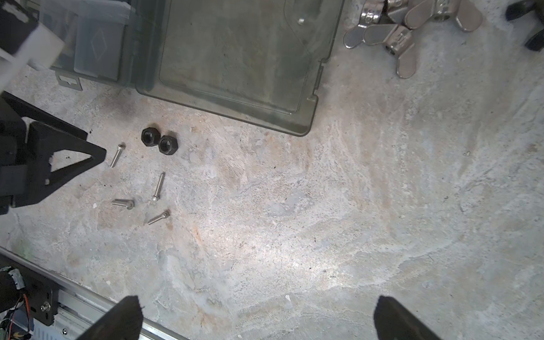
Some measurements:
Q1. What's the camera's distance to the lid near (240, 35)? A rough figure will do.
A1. Maybe 26 cm.

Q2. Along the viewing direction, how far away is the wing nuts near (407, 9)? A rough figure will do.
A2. I'd say 21 cm.

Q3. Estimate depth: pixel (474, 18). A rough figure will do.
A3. Looks like 20 cm.

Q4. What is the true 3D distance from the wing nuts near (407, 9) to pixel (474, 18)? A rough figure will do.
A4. Straight line: 5 cm.

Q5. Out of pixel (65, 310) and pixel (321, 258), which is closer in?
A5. Pixel (321, 258).

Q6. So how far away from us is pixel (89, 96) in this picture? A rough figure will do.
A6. 34 cm.

